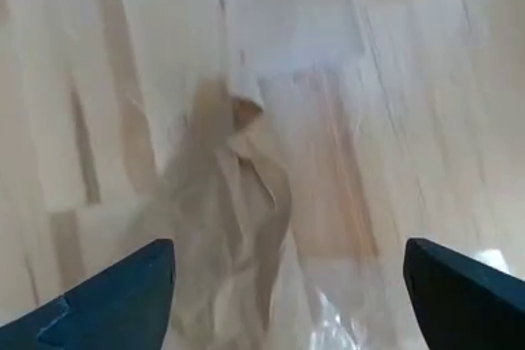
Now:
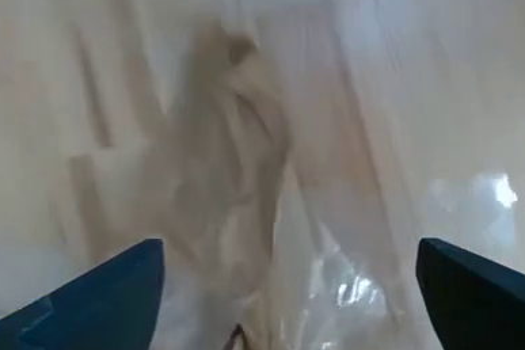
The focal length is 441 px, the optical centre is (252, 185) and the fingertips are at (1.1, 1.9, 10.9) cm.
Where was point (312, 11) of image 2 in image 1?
[316, 76]
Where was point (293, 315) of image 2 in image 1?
out of view
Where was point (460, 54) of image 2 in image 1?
[458, 128]
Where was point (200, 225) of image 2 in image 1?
[192, 293]
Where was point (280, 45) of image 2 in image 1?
[282, 108]
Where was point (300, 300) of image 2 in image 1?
out of view
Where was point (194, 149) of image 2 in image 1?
[189, 211]
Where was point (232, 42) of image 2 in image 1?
[236, 102]
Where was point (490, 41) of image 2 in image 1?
[486, 117]
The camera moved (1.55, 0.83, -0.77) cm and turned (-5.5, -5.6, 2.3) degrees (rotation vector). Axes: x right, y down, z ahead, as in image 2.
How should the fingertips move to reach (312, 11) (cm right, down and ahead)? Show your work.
Match in image 1: (316, 76)
Lens distortion: small
Without the rotation = (316, 76) rotated by (5.5, 5.6, -2.3) degrees = (358, 24)
Shift in x = 358 − 312 = 46 px
Pixels from centre = 358 − 252 = 106 px
Depth = (focal length × move right − pixels from centre × move ahead) ÷ shift = (441 × 1.55 − 106 × (-0.77)) ÷ 46 = (683.55 − (-81.62)) ÷ 46 = 765.17 ÷ 46 = 16.6 cm
Right of the camera = (x − centre x) × depth ÷ focal length = (312 − 252) × 16.6 ÷ 441 = 2.3 cm
Down from the camera = (y − centre y) × depth ÷ focal length = (11 − 185) × 16.6 ÷ 441 = -6.5 cm
From the fingertips = (right, down, depth) − fingertips = (2.3, -6.5, 16.6) − (1.1, 1.9, 10.9) = (1.2, -8.4, 5.7) cm
Between the fingers? no
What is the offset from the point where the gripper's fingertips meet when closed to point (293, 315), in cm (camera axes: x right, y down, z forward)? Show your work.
Match in image 1: out of view, so can't triangulate
Depth ≈ 16.6 cm
Right of the camera = (x − centre x) × depth ÷ focal length = (293 − 252) × 16.6 ÷ 441 = 1.5 cm
Down from the camera = (y − centre y) × depth ÷ focal length = (315 − 185) × 16.6 ÷ 441 = 4.9 cm
From the fingertips = (right, down, depth) − fingertips = (1.5, 4.9, 16.6) − (1.1, 1.9, 10.9) = (0.4, 3.0, 5.7) cm
Between the fingers? no
